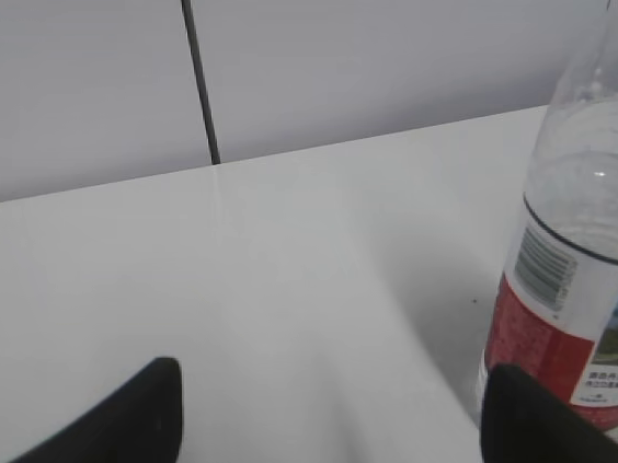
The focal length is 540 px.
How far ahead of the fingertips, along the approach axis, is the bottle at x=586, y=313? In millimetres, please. 52 mm
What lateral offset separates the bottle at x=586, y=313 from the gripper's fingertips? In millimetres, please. Right: 78 mm
